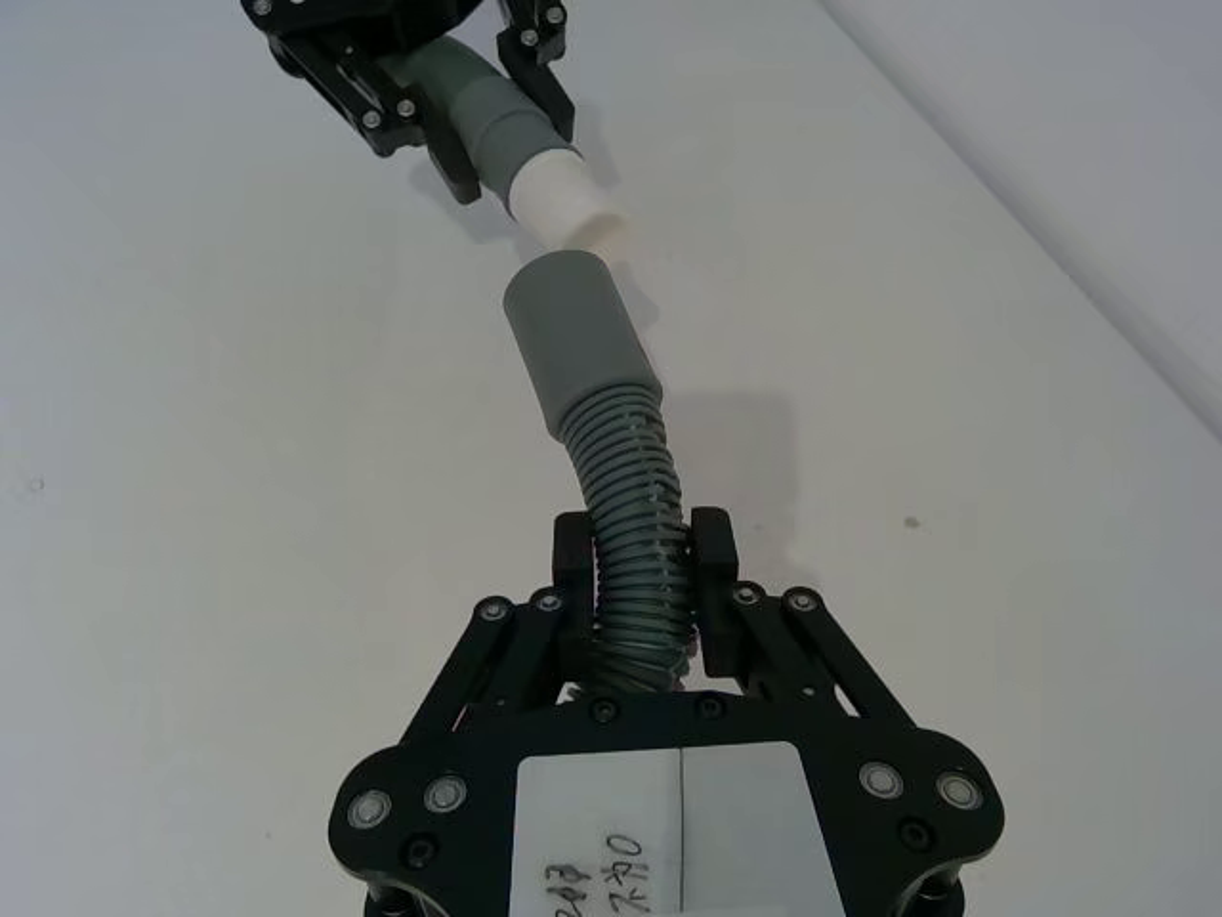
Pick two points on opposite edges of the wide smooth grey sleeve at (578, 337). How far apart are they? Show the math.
Physical size ≈ 2.7 cm
Opposite edges: (524, 362), (626, 315)
Apparent size = √((626 − 524)² + (362 − 315)²) = 112 px
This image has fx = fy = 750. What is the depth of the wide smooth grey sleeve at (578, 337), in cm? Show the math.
Depth = focal length × physical size / apparent size = 750 × 2.7 / 112 = 18.1 cm
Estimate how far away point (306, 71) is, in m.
0.223
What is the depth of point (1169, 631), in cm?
28.5
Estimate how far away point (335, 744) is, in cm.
25.8
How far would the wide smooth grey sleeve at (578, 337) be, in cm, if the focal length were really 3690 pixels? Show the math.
Depth = focal length × physical size / apparent size = 3690 × 2.7 / 112 = 89.0 cm
